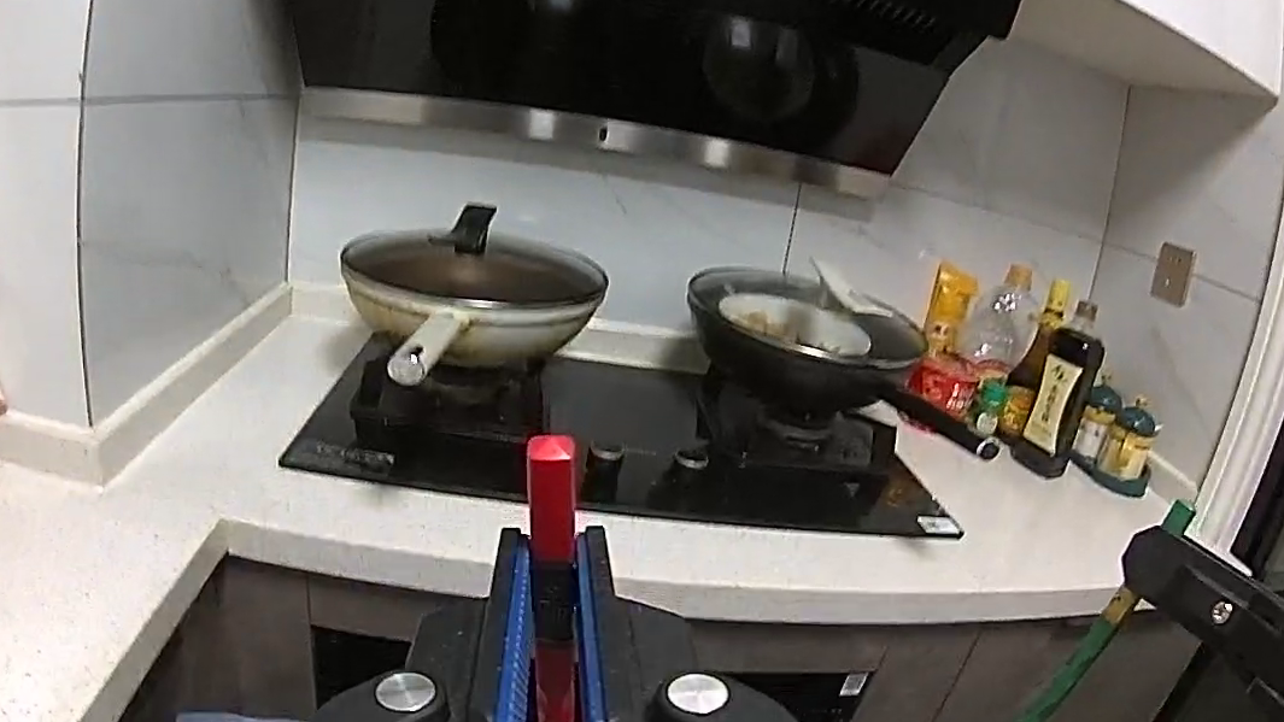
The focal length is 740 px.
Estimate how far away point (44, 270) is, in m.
0.548
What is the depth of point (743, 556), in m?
0.681
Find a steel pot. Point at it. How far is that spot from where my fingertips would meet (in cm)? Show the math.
Where the fingertips would meet: pixel (550, 548), depth ≈ 13.1 cm
Steel pot: pixel (465, 298), depth ≈ 76.9 cm
Ahead = object depth − fingertip depth = 76.9 − 13.1 = 63.8 cm
Right of the fingertips ≈ -8.9 cm
Down from the fingertips ≈ -9.4 cm
Straight-line distance = √(ahead² + right² + down²) = √(63.8² + (-8.9)² + (-9.4)²) = 65.1 cm
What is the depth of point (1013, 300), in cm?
107.4
